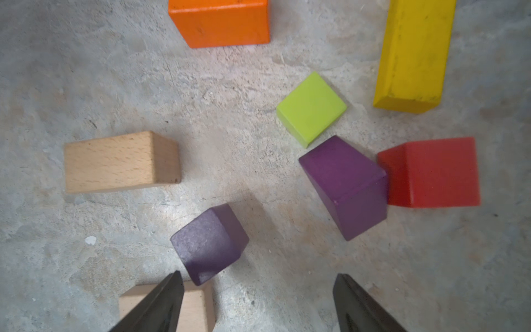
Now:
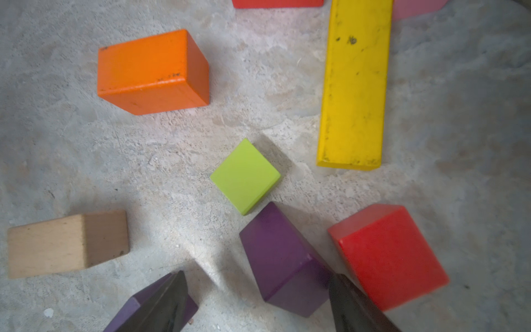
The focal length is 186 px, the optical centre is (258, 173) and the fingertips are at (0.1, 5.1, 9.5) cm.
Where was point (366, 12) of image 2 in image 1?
out of view
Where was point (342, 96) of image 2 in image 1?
[410, 37]
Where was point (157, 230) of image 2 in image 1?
[210, 162]
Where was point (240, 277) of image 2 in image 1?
[293, 207]
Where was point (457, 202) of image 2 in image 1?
[495, 144]
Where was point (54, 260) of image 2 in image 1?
[119, 174]
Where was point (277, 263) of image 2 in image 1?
[347, 179]
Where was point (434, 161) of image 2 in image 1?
[479, 108]
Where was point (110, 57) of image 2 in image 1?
out of view
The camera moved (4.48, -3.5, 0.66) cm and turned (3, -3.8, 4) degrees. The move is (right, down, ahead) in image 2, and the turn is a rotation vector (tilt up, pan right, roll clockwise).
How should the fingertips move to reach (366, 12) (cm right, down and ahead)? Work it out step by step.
Same point in image 1: out of view, so can't triangulate
Depth: about 9.8 cm
Right of the camera: about 5.7 cm
Down from the camera: about -7.9 cm
From the fingertips = (right, down, depth) - fingertips = (5.7, -7.9, 9.8) - (0.1, 5.1, 9.5) = (5.6, -13.0, 0.3) cm
Between the fingers? no
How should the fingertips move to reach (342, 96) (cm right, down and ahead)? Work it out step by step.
Same point in image 1: (410, 37)
Lens distortion: small
Without the rotation = (410, 37) rotated by (-3, 3.8, -4) degrees = (415, 34)
Shift in x = 415 - 342 = 73 px
Pixels from centre = 415 - 258 = 157 px
Depth = (focal length * move right - pixels from centre * move ahead) / shift = (186 * 4.48 - 157 * 0.66) / 73 = (833.28 - 103.62) / 73 = 729.66 / 73 = 10.0 cm
Right of the camera: about 4.5 cm
Down from the camera: about -3.9 cm
From the fingertips = (right, down, depth) - fingertips = (4.5, -3.9, 10.0) - (0.1, 5.1, 9.5) = (4.4, -9.0, 0.5) cm
Between the fingers? no
